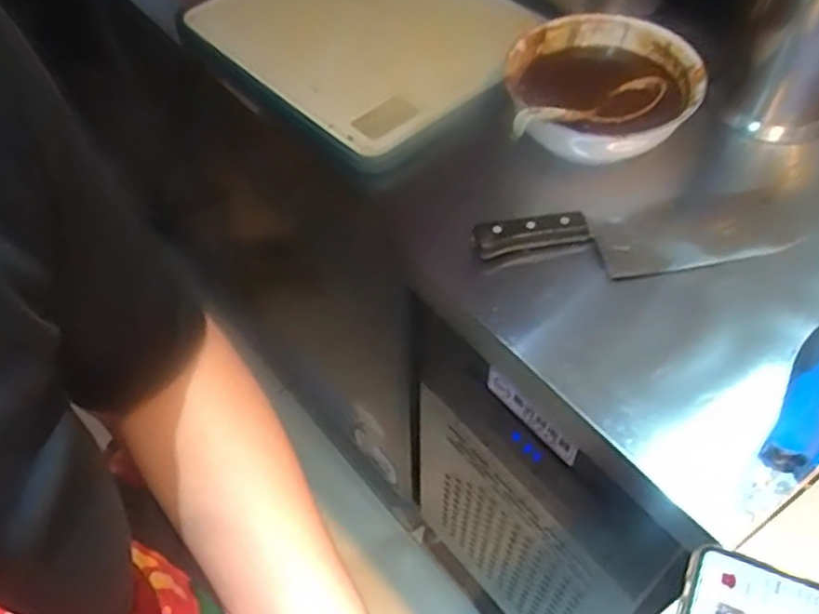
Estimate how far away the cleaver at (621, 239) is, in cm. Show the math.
Endpoints: (479, 260), (800, 222)
True size ≈ 28.5 cm
Apparent size = √((800 − 479)² + (260 − 222)²) = 323 px
Focal length ≈ 740 px
Depth = focal length × true size ÷ apparent size = 740 × 28.5 ÷ 323 = 65.3 cm
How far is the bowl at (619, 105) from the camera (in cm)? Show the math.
Endpoints: (503, 81), (707, 81)
True size ≈ 19.7 cm
Apparent size = 707 − 503 = 204 px
Depth = focal length × true size ÷ apparent size = 740 × 19.7 ÷ 204 = 71.5 cm
